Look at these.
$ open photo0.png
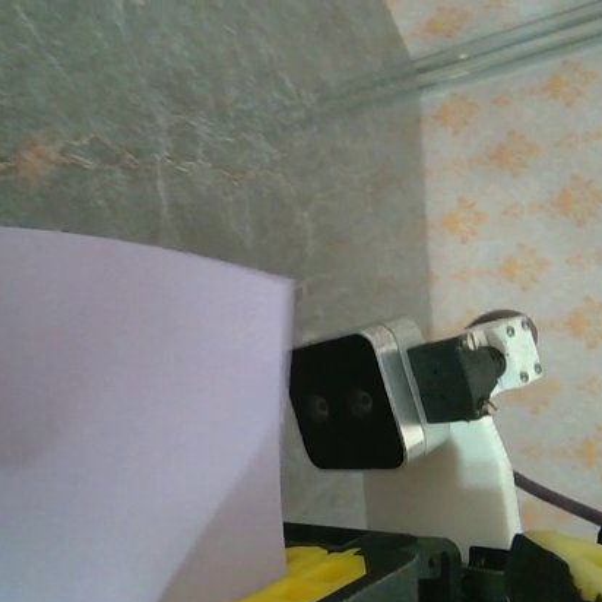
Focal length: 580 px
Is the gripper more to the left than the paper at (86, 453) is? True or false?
false
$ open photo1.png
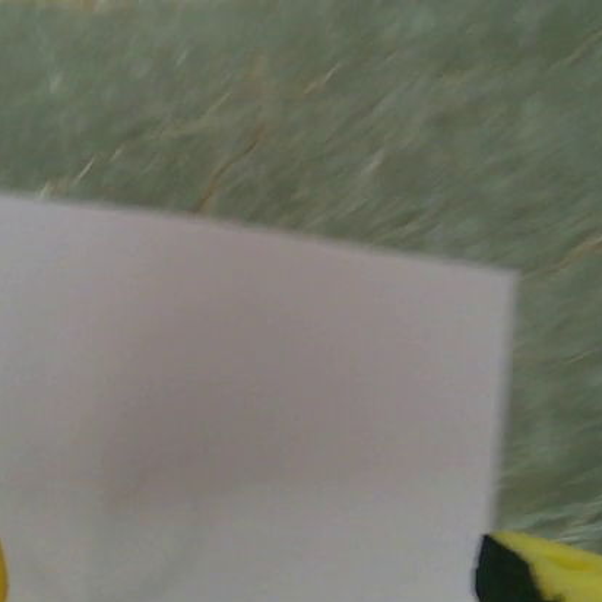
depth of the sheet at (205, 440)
Depth: 14.1 centimeters.
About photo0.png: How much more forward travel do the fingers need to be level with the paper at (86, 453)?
2.4 centimeters in the pointing direction.
